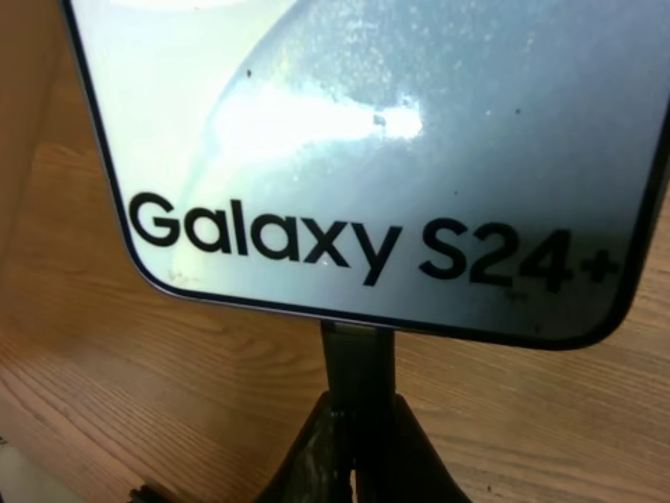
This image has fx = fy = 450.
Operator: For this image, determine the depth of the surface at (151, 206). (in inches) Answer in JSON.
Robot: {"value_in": 3}
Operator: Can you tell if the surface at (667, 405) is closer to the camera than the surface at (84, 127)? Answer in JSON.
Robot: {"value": true}
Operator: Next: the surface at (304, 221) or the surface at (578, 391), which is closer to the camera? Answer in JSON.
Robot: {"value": "surface at (304, 221)"}
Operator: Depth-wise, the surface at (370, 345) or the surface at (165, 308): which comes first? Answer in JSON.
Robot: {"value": "surface at (370, 345)"}
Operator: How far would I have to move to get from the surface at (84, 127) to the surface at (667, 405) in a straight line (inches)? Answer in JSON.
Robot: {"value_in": 30}
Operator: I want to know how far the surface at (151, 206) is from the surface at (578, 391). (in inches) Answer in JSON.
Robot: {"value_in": 14}
